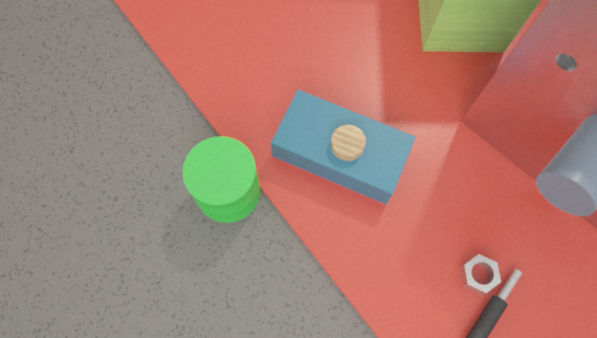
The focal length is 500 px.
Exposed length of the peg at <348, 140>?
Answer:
~0.6 cm
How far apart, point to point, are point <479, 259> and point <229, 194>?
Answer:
~12.4 cm
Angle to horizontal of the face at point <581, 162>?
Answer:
~24 deg
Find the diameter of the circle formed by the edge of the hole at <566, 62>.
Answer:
~0.9 cm
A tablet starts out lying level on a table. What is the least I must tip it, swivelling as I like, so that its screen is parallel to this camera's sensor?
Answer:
~19 deg
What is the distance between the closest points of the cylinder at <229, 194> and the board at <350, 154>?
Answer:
~1.3 cm
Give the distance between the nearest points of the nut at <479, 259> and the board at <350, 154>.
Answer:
~4.7 cm
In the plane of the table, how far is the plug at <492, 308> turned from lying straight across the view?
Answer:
~52 deg
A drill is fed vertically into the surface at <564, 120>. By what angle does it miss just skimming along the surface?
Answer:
~0 deg
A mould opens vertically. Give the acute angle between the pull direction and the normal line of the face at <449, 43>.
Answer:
~90 deg
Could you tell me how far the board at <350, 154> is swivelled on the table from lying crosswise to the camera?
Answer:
~24 deg
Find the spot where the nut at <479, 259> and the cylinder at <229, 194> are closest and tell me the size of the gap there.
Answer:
~10.7 cm
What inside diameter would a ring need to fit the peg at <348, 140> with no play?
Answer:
~1.7 cm
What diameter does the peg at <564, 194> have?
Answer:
~2.4 cm
